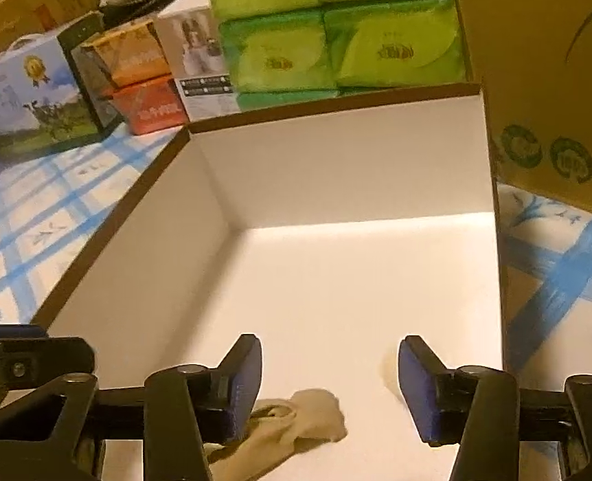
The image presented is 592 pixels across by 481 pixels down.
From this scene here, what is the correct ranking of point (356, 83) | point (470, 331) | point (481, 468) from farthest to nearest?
point (356, 83) > point (470, 331) > point (481, 468)

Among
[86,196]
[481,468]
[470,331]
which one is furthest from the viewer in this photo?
[86,196]

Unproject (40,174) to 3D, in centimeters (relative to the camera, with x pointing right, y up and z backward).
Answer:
(-43.9, 10.8, -79.7)

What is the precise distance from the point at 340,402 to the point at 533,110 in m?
0.256

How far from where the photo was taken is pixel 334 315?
1.206ft

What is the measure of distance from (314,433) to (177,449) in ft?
0.756

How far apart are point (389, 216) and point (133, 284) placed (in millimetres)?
214

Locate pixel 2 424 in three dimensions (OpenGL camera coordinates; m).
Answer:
(-0.050, -0.031, -0.073)

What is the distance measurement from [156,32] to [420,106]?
1.329 ft

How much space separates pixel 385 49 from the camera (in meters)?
0.431

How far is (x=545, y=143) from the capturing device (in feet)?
1.195

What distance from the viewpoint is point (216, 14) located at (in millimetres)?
504

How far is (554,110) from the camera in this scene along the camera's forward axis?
1.108 feet

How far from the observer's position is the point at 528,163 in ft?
1.292

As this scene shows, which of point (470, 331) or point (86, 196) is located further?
point (86, 196)

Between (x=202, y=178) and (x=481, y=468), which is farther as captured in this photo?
(x=202, y=178)

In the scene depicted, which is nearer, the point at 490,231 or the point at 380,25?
the point at 490,231

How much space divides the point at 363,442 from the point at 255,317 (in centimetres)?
14.2

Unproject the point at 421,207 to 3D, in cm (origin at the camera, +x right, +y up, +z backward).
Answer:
(10.3, 2.7, -41.3)

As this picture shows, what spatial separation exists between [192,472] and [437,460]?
23.3 centimetres

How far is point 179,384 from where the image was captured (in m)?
0.092

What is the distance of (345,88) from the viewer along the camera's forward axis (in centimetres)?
48.0

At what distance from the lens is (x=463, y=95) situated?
341mm
